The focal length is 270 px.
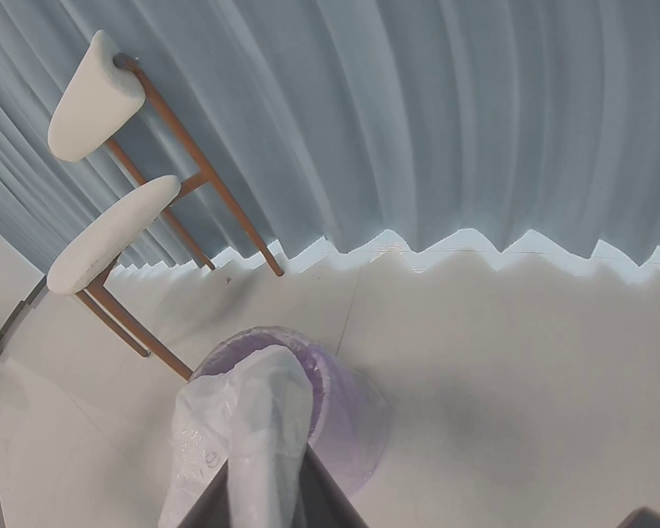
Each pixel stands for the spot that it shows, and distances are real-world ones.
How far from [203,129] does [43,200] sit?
1.32 m

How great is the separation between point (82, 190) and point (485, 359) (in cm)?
146.4

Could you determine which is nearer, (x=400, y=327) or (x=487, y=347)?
(x=487, y=347)

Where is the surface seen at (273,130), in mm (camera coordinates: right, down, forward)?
(-128, -334, 629)

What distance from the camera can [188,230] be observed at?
89.5 centimetres

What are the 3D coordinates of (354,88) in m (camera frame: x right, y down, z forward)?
(0.063, -0.370, 0.533)

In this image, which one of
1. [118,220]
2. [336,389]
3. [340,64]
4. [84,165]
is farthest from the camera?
[84,165]

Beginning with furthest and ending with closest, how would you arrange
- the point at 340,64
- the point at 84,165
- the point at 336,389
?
the point at 84,165, the point at 340,64, the point at 336,389

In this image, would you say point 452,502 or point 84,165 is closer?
point 452,502

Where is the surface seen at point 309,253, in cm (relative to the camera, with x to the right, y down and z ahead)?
(-6.7, -3.7, 90.4)

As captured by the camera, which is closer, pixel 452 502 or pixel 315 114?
pixel 452 502

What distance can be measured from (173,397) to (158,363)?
17.2 cm

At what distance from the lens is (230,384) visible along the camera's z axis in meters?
0.10

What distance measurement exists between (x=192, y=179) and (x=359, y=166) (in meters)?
0.41

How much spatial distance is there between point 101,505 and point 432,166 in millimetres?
1219

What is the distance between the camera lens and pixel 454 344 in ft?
1.75

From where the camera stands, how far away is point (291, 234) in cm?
81.9

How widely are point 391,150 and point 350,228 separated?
0.24m

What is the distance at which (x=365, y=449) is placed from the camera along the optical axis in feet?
1.04

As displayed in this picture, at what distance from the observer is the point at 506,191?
0.54 metres

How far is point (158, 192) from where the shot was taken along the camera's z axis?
18.77 inches

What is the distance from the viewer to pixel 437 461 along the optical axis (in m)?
0.38

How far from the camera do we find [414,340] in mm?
569
